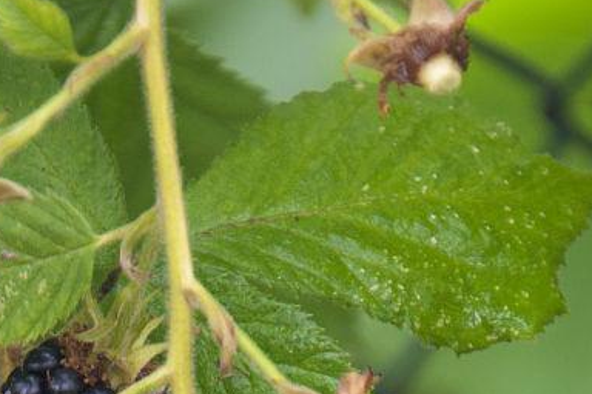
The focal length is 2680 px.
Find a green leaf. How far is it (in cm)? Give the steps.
Pixel: (396, 214)
Endpoints: (199, 183), (569, 245)
Span in pixels = √((569 − 199)² + (245 − 183)²) = 375 px
Real span ≈ 4.2 cm
Distance = focal length × real span / span in pixels = 2680 × 4.2 / 375 = 30.0 cm
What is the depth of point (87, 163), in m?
0.30
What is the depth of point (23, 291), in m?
0.29
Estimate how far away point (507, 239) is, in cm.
29.1
